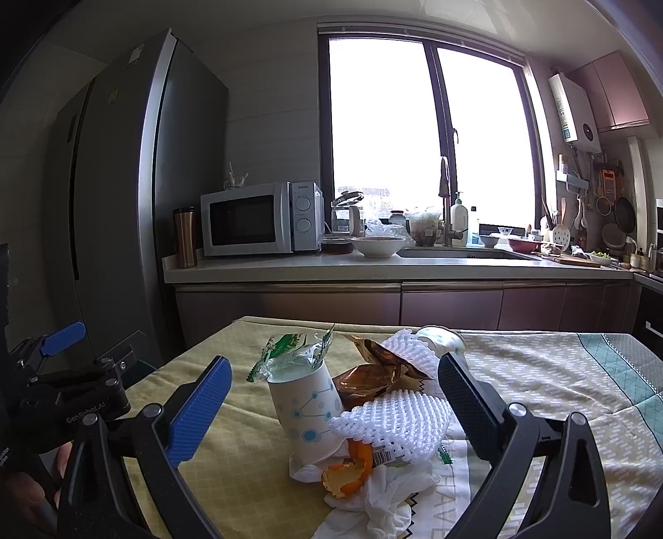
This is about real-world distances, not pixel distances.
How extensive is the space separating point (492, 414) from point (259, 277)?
68.6 cm

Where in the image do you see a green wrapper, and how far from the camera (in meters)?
[292,353], 0.200 meters

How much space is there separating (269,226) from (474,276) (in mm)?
676

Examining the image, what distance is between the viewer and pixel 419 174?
122.7 centimetres

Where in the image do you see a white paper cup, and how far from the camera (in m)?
(305, 411), 0.183 m

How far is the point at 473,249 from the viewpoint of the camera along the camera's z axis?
107.7cm

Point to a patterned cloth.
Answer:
(560, 373)

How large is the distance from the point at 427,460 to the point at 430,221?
3.599 ft

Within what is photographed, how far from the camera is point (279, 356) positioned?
0.200 metres

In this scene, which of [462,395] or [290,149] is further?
[290,149]

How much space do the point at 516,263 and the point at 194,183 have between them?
123.5 centimetres

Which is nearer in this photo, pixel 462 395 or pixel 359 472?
pixel 462 395

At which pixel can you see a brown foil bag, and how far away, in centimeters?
(375, 373), 24.4 centimeters

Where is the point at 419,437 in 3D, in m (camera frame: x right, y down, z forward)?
(0.056, 0.099, 0.140)

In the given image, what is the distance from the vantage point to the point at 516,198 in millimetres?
1223

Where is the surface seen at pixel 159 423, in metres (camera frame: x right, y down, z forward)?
(-0.055, 0.043, 0.058)

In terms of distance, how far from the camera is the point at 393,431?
14.4 centimetres

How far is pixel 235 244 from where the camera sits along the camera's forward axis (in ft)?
2.878

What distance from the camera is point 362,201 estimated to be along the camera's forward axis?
120.6 centimetres

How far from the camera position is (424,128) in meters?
1.154

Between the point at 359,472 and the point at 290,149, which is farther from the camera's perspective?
the point at 290,149
